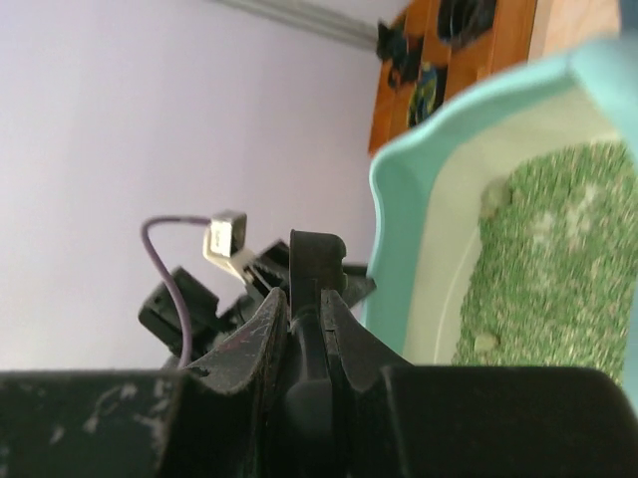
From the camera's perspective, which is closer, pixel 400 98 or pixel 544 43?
pixel 544 43

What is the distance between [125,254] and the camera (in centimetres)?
72.0

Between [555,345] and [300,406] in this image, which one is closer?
[300,406]

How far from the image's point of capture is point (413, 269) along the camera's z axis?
438mm

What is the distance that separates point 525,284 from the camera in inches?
15.66

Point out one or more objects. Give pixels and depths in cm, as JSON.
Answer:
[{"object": "handle", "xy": [317, 262], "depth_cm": 18.3}]

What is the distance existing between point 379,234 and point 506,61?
10.24 inches

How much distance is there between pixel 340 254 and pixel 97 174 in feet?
2.175

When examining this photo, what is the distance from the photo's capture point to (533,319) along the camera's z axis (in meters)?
0.373

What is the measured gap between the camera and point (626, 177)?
31.3 centimetres

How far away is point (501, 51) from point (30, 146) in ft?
2.437

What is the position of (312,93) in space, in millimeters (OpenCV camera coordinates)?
(-13, -305, 795)

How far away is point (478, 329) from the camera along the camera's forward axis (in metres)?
0.432

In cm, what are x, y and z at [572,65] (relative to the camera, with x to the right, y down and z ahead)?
(11.8, -8.2, 17.9)

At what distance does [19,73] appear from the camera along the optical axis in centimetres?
65.4

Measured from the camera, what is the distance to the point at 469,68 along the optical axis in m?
0.517

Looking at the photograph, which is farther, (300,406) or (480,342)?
(480,342)

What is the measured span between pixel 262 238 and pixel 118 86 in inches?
15.01
